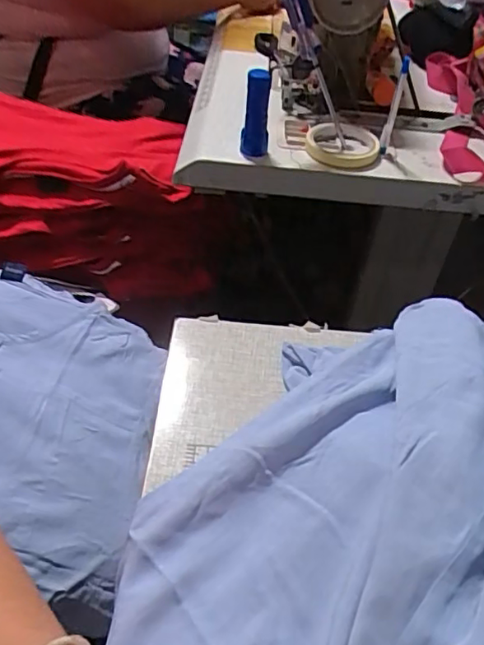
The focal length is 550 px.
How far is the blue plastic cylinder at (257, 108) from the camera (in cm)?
64.4
